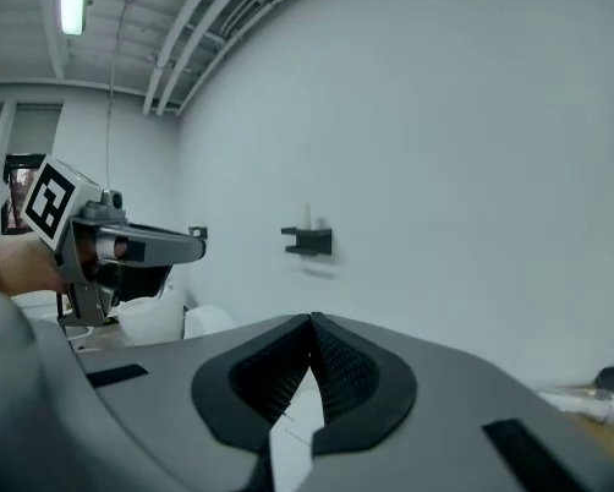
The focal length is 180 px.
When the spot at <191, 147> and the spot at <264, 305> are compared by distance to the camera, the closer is the spot at <264, 305>.
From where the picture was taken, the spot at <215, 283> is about 133.8 cm away.
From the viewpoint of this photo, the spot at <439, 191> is 41.6 cm away.
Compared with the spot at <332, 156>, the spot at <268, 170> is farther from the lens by 21.8 cm.
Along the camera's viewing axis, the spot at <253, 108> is 84.6 cm out.
